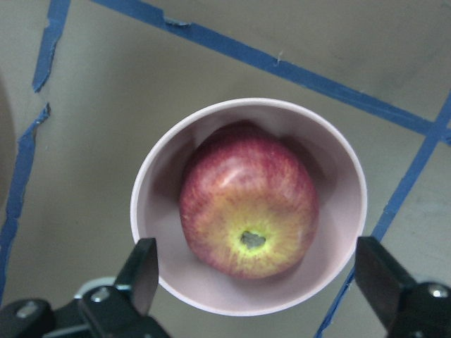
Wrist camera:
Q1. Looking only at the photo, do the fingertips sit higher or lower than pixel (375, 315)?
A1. Higher.

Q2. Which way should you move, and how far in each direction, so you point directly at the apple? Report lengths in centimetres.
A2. Left 0.4 centimeters, up 2.6 centimeters.

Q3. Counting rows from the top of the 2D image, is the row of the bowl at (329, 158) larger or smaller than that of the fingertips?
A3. Smaller.

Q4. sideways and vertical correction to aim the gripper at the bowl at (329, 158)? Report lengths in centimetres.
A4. Right 4.2 centimeters, up 3.8 centimeters.

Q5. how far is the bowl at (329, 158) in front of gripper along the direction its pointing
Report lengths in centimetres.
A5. ~3.3 centimeters.

